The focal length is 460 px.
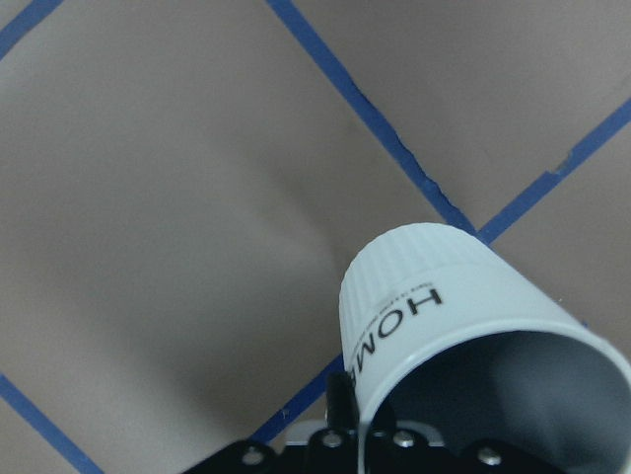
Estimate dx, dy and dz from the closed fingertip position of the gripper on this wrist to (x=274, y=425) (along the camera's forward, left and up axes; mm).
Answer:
(95, 37, -46)

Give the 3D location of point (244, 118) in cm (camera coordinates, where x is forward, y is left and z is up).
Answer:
(23.7, 3.8, 6.2)

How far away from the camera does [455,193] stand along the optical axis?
0.807 feet

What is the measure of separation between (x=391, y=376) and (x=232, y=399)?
15.2 cm

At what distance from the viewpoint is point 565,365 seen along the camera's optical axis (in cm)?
16.0

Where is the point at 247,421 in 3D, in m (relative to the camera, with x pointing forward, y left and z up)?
(0.254, 0.039, -0.101)

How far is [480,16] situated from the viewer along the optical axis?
23.7 centimetres

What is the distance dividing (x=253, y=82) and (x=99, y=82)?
7.8 cm

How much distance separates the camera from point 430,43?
0.777 ft

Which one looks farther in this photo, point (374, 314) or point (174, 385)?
point (174, 385)

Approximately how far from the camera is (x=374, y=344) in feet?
0.466

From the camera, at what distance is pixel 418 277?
15.5cm

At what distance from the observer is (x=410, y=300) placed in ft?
0.478

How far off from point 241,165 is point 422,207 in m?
0.099

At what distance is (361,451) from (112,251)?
0.581 ft

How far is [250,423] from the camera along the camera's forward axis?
25.4 centimetres

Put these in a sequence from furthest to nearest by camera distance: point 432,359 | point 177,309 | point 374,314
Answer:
point 177,309 → point 432,359 → point 374,314

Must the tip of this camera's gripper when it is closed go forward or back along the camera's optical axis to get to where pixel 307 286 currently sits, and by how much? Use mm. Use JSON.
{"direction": "forward", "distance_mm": 87}

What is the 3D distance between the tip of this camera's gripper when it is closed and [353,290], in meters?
0.043

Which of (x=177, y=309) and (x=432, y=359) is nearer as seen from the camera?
(x=432, y=359)

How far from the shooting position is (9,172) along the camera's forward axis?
23.4cm

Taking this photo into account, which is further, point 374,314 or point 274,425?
point 274,425

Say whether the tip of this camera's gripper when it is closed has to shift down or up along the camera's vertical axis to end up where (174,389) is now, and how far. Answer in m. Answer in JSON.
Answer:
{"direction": "down", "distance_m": 0.025}

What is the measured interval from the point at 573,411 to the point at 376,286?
0.255 feet

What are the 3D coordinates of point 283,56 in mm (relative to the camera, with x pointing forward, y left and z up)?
(234, 18, 93)

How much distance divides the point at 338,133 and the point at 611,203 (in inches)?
6.11

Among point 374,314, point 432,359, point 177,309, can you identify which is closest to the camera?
point 374,314
